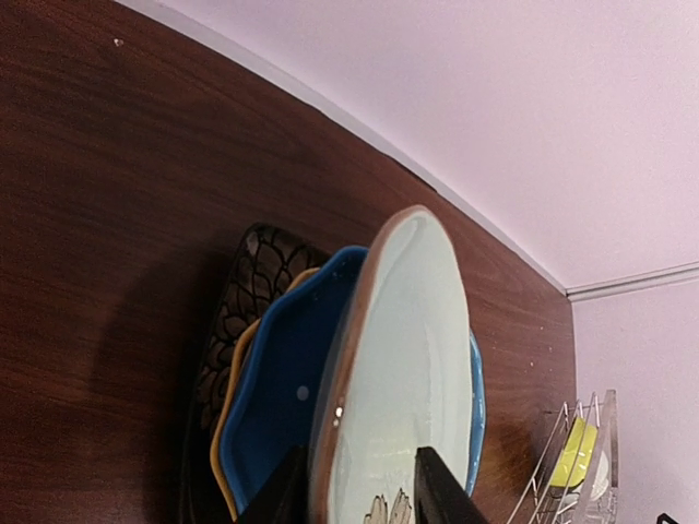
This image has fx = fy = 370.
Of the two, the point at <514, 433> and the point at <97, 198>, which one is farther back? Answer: The point at <514, 433>, by depth.
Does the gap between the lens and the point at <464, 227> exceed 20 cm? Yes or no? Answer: Yes
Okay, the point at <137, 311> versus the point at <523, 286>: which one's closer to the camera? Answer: The point at <137, 311> is closer to the camera.
